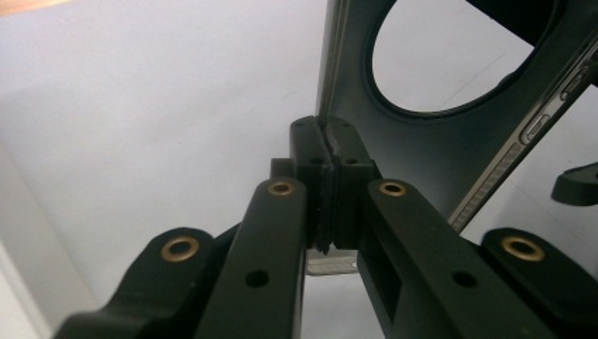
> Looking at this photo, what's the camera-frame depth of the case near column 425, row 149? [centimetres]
14.2 centimetres.
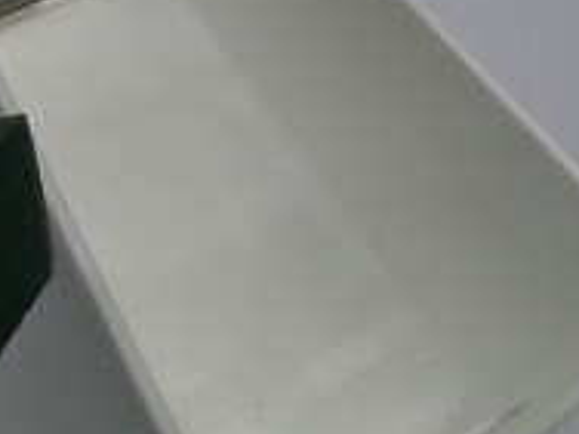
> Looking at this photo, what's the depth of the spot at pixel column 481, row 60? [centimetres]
28.2 centimetres.
